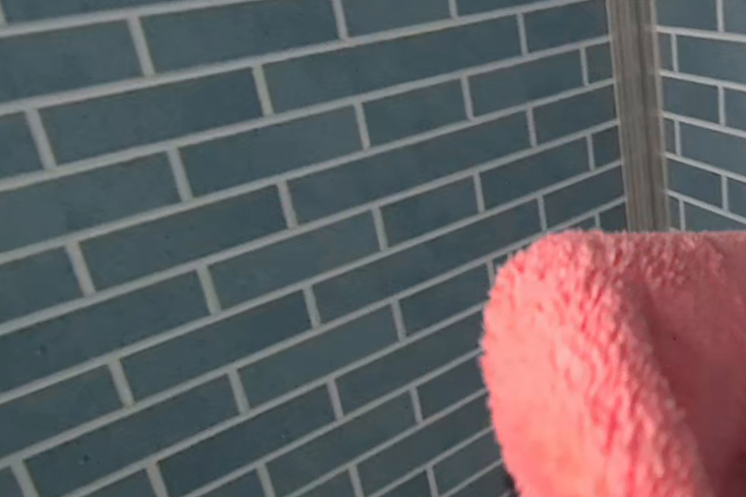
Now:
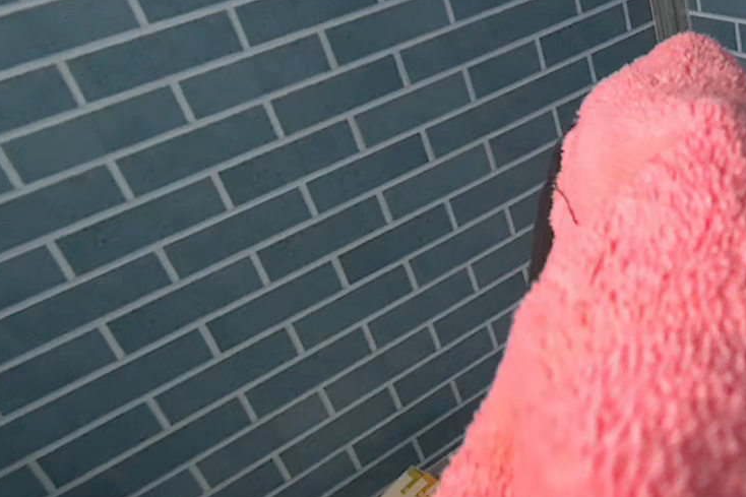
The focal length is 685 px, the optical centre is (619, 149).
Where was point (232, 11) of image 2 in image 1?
[33, 114]
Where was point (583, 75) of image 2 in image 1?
[531, 221]
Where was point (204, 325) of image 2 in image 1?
out of view
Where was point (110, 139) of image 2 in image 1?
out of view
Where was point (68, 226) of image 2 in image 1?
out of view
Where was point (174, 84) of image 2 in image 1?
out of view
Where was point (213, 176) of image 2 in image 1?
out of view
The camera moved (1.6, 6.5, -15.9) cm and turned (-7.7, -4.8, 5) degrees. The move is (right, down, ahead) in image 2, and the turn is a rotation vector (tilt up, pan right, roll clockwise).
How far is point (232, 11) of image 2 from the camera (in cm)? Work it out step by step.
In image 1: (33, 114)
Lens distortion: small, but non-square pixels can throw off triangulation
Depth ≈ 60.1 cm
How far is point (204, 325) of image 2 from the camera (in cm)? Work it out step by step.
In image 1: out of view, so can't triangulate
Depth ≈ 64.9 cm
